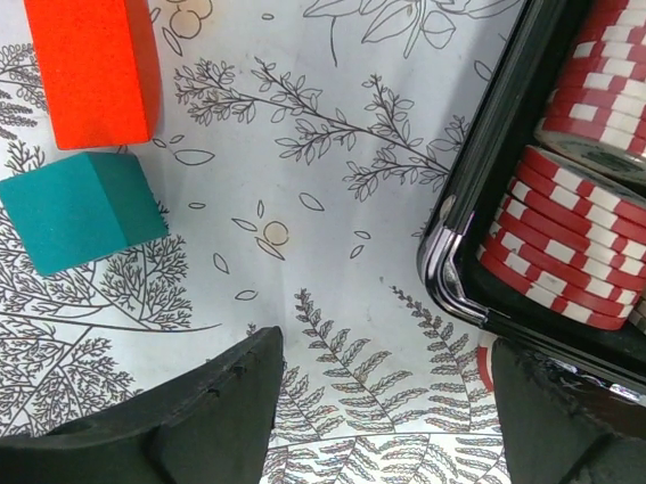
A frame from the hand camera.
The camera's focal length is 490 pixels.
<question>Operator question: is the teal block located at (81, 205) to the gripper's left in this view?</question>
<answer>Yes</answer>
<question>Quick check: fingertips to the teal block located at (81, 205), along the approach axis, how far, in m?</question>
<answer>Around 0.008 m</answer>
